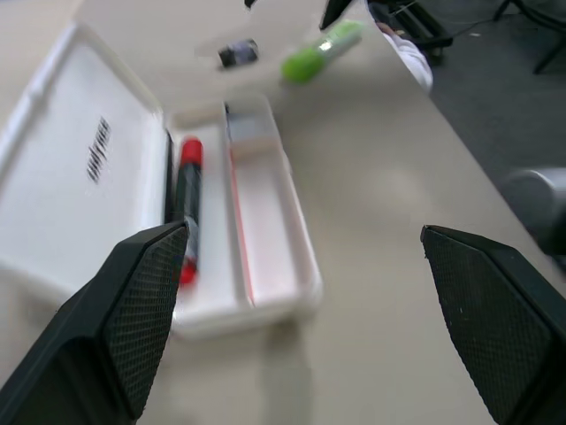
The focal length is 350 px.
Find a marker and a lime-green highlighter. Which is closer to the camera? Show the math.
Marker: pixel (189, 183), depth ≈ 23.2 cm
Lime-green highlighter: pixel (305, 62), depth ≈ 32.7 cm
Compare the depths: 23.2 < 32.7
Answer: marker
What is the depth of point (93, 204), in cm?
17.9
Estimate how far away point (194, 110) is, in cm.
29.5
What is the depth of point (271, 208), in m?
0.228
